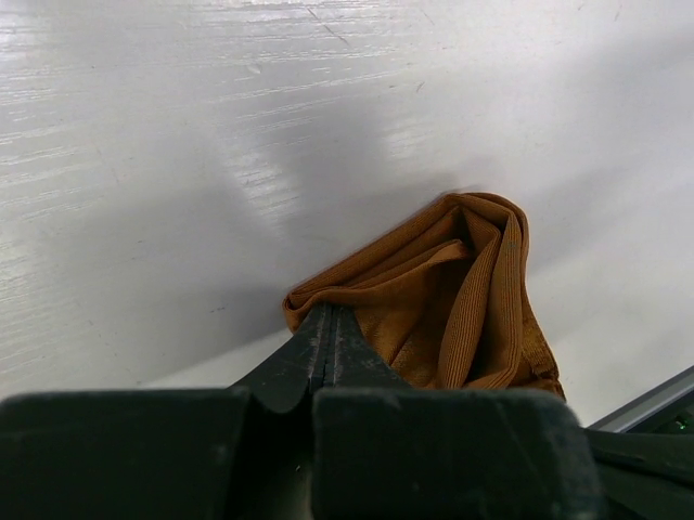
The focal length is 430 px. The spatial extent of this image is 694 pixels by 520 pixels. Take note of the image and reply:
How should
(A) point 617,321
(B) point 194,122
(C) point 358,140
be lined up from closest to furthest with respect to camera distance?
(B) point 194,122, (C) point 358,140, (A) point 617,321

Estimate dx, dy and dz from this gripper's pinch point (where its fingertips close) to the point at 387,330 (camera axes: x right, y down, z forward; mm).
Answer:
(19, 7, 4)

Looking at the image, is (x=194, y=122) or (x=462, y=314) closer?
(x=194, y=122)

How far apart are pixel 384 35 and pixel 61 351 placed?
0.419ft

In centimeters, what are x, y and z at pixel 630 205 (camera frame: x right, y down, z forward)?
(14.2, -3.1, 21.3)

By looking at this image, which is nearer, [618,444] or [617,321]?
[618,444]

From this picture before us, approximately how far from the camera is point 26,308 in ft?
0.359

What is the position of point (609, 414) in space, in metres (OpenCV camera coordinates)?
(0.210, 0.120, 0.340)

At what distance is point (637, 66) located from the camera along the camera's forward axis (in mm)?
169

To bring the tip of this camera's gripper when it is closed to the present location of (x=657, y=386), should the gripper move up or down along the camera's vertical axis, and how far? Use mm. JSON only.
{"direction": "down", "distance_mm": 87}

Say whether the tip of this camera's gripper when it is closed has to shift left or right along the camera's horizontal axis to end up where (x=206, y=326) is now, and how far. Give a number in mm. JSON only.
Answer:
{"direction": "left", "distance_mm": 40}

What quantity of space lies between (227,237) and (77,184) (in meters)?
0.040

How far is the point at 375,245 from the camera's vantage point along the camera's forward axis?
0.489 ft

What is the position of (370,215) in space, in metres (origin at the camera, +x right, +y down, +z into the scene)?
(0.007, -0.017, 0.144)

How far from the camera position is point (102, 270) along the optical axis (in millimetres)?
114

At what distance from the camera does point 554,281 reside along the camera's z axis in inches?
8.39

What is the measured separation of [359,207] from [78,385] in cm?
10.2

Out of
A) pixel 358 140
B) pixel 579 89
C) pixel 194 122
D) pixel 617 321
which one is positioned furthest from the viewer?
pixel 617 321

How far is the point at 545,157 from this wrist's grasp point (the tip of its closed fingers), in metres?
0.106

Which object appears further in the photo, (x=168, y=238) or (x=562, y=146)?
(x=562, y=146)

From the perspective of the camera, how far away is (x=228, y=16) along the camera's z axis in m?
0.100

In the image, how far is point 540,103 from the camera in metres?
0.155

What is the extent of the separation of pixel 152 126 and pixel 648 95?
0.197m

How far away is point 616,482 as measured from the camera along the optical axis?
10.1 centimetres

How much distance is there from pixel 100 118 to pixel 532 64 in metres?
0.136

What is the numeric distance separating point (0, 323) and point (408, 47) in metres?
0.134

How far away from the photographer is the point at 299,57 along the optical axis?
11.1 cm
